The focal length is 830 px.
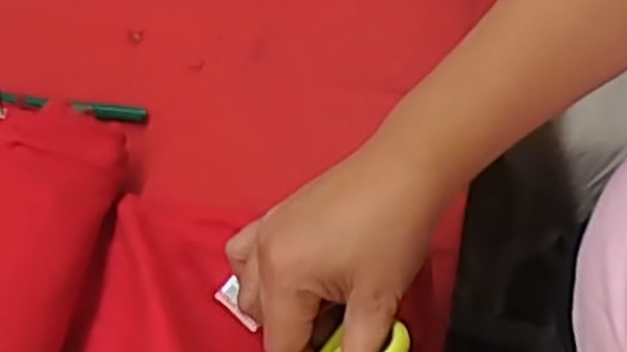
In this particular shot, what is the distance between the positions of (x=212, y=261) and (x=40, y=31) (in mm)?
222

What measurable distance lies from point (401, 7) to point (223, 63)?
0.477ft

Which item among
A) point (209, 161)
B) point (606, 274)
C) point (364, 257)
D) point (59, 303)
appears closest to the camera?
point (606, 274)

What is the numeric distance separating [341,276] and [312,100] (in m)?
0.205

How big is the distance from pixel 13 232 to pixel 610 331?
315mm

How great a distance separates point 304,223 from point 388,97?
0.679ft

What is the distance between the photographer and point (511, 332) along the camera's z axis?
1.173 meters

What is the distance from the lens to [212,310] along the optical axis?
0.501 meters

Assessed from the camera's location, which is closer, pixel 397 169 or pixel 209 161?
pixel 397 169

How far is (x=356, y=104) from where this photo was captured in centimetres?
60.0

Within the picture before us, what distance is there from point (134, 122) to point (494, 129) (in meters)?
0.259

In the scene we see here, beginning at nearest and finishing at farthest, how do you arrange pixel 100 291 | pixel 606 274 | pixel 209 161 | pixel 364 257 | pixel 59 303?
pixel 606 274 < pixel 364 257 < pixel 59 303 < pixel 100 291 < pixel 209 161

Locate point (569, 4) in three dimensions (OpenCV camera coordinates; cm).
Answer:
(12.4, -8.3, 40.2)

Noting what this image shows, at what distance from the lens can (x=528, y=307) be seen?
1.165 m

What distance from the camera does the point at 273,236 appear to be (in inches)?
16.81

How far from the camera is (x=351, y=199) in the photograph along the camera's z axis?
42.2 centimetres

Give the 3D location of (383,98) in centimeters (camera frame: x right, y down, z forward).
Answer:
(5.1, -5.7, 60.1)

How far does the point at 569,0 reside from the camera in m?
0.402

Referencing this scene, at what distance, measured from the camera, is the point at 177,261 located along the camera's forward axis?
1.659 ft

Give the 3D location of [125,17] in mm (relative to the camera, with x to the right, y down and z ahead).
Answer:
(-138, -117, 600)

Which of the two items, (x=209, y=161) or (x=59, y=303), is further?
(x=209, y=161)

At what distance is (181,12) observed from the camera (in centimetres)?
60.2

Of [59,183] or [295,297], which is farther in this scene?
[59,183]
